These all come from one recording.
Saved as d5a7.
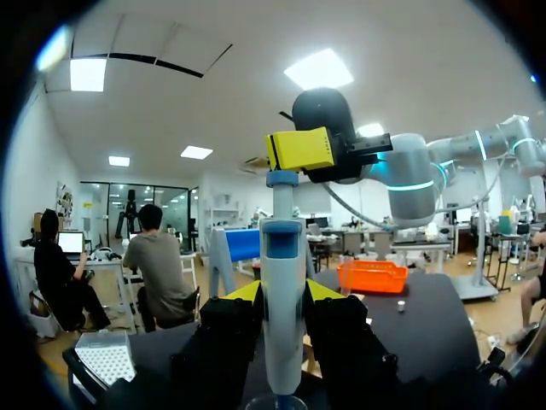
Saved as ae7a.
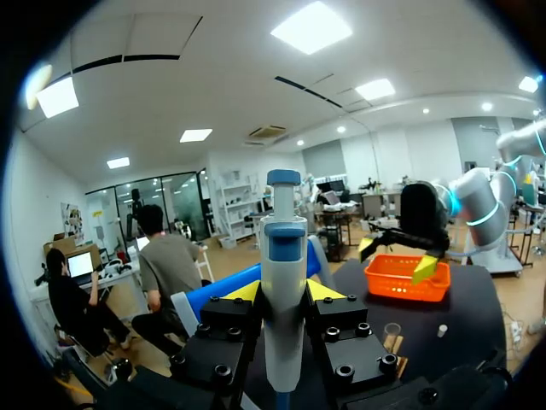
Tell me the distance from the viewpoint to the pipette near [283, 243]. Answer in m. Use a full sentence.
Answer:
The z-distance from the camera to the pipette near [283, 243] is 0.09 m.
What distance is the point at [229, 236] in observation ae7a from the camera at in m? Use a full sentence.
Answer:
Measured from the camera, the point at [229, 236] in observation ae7a is 4.38 m away.
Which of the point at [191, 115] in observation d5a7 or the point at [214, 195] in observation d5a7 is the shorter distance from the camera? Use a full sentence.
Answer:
Between the point at [191, 115] in observation d5a7 and the point at [214, 195] in observation d5a7, the one that comes first in depth is the point at [191, 115] in observation d5a7.
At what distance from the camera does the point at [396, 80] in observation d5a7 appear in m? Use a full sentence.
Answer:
The scene depth at the point at [396, 80] in observation d5a7 is 1.42 m.
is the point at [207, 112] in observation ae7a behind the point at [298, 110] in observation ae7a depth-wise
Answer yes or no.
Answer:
no
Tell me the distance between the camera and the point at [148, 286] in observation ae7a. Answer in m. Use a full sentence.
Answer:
Seen from the camera, the point at [148, 286] in observation ae7a lies at a depth of 0.79 m.
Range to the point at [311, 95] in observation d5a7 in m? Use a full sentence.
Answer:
The point at [311, 95] in observation d5a7 has a depth from the camera of 0.18 m.
